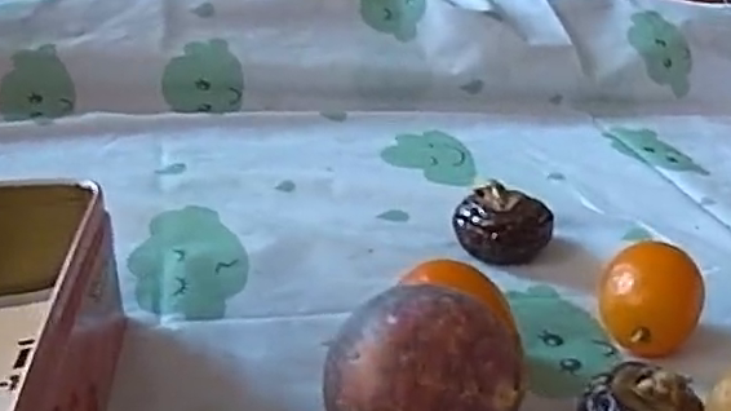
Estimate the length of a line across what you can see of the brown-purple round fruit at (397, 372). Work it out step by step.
True size ~ 4.7 cm
Opposite edges: (327, 355), (521, 402)
Size in pixels = sqrt((521 - 327)**2 + (402 - 355)**2) = 200 px
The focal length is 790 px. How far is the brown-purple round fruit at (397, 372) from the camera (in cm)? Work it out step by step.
Distance from the camera = focal length * true size / size in pixels = 790 * 4.7 / 200 = 18.6 cm
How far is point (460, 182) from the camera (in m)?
0.351
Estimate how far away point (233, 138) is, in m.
0.378
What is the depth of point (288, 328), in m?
0.249
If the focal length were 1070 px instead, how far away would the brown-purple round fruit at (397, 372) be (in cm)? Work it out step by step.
Distance from the camera = focal length * true size / size in pixels = 1070 * 4.7 / 200 = 25.1 cm
